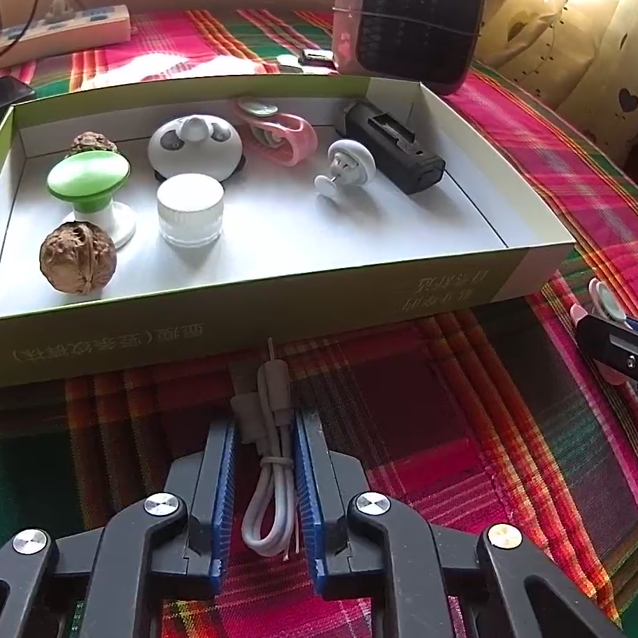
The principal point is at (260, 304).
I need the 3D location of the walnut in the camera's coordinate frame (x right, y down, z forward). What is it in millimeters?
(-62, -17, 134)
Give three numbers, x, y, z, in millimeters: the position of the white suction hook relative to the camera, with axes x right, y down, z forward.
(38, -67, 193)
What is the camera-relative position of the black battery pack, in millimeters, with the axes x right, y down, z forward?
(67, -82, 204)
